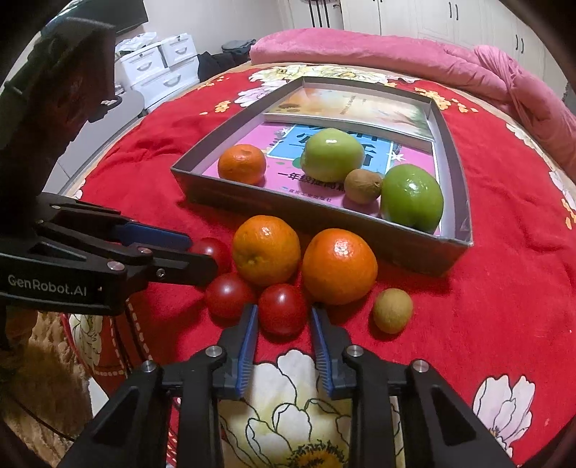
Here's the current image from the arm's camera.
Q: Does dragging the small brown fruit at (393, 309) rightward take it away from the middle of the image?
A: yes
Q: If a scanner read the photo column by column starting from the right, which would it reach first: the small brown fruit at (393, 309) or the orange at (266, 245)?
A: the small brown fruit
